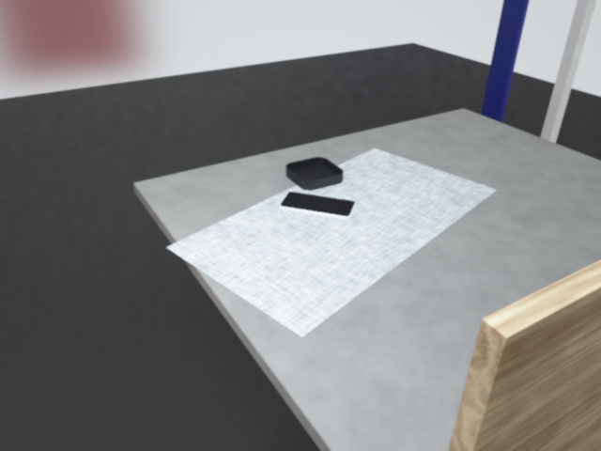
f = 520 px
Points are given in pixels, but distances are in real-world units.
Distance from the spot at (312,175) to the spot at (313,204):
157 mm
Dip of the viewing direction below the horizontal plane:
31 deg
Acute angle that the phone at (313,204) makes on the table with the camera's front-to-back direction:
74 deg
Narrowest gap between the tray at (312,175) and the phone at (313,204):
29 mm
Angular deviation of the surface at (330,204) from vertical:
90 deg
